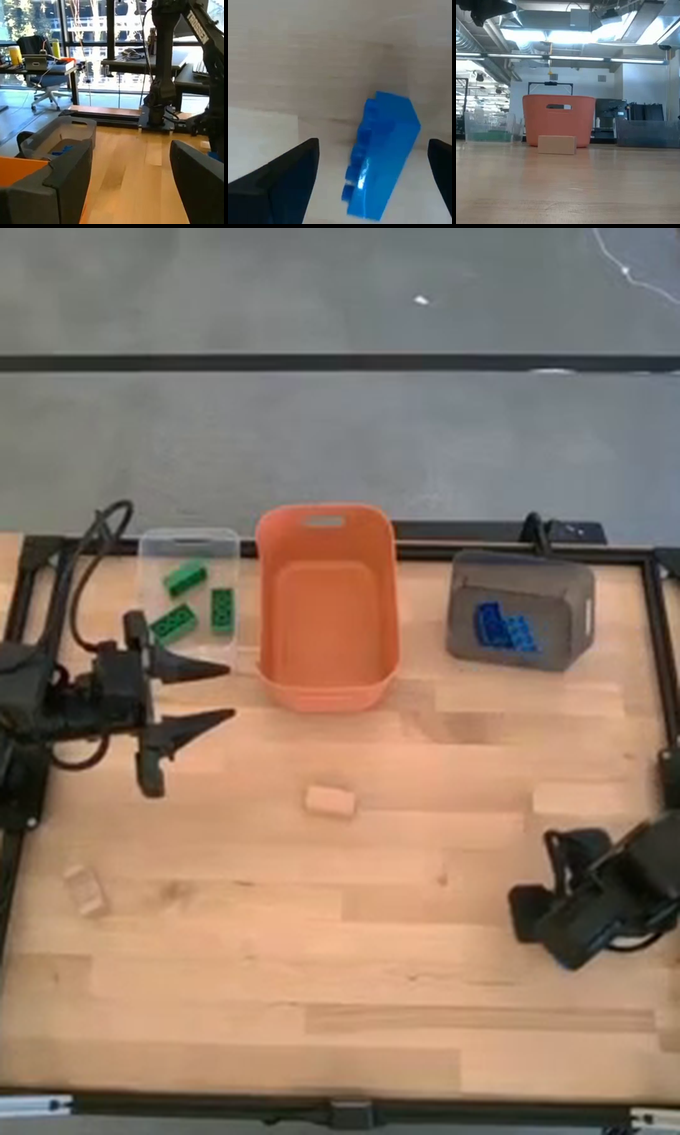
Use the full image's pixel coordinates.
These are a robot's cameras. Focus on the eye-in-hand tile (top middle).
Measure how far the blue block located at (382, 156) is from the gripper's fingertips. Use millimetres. 20 mm
